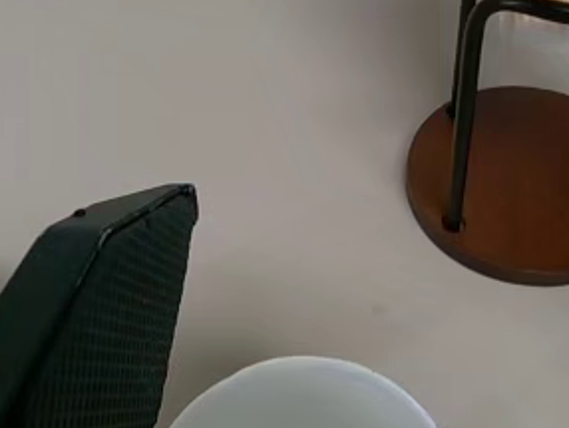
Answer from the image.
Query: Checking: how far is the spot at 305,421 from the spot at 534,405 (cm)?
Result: 10.4 cm
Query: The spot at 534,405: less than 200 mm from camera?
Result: no
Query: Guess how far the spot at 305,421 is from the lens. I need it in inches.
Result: 8.3 in
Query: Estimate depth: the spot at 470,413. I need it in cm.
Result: 27.4 cm
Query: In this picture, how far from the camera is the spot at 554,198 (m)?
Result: 0.315 m
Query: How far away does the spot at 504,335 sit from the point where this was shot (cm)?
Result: 29.0 cm
